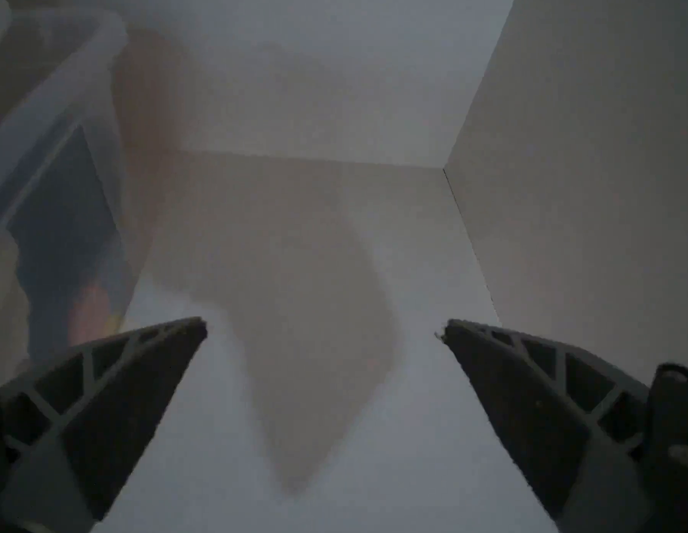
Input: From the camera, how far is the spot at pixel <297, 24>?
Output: Roughly 355 mm.
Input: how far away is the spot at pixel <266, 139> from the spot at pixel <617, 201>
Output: Roughly 394 mm.
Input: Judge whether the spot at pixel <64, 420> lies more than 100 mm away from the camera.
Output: No.
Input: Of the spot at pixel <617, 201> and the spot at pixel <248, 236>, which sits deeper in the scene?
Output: The spot at pixel <248, 236>.
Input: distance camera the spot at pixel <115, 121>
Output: Roughly 248 mm.
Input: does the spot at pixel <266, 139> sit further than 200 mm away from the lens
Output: Yes.
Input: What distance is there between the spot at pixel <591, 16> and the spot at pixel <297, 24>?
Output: Roughly 276 mm.
